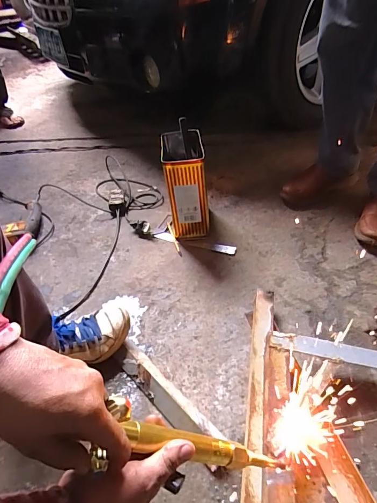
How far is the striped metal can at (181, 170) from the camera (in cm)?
92.9
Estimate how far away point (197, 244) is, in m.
0.94
